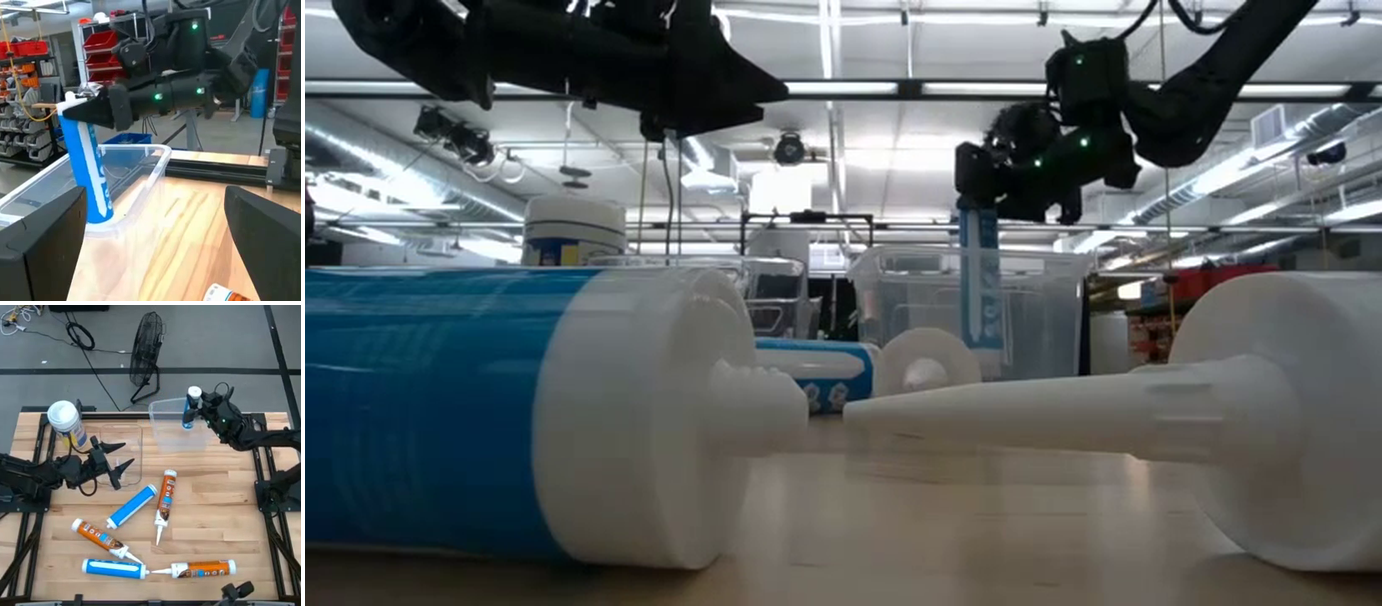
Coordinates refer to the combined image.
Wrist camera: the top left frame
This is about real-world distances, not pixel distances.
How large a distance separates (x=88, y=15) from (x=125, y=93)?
17.830 ft

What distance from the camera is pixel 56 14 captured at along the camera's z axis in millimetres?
4940

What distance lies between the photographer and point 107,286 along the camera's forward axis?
313mm

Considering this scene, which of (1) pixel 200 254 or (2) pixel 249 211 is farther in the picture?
(1) pixel 200 254

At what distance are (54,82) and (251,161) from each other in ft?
7.453

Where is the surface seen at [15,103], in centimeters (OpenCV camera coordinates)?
(-140.0, -48.9, 271.3)

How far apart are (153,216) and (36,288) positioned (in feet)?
1.177

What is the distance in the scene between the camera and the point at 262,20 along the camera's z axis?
16.58 inches

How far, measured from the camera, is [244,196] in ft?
0.312

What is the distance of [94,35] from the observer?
4.933 m

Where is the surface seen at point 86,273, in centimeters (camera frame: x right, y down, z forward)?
(-7.6, 14.5, 31.2)

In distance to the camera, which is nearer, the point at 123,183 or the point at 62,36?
the point at 123,183

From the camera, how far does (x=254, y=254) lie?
0.088 meters

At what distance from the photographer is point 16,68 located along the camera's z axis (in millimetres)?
2555

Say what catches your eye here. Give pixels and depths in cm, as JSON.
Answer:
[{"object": "blue silicone tube", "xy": [89, 167], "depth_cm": 40.1}]

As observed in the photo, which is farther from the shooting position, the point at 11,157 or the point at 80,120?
the point at 11,157

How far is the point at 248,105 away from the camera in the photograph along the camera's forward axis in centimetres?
413.8

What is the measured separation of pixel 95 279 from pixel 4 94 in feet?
9.946
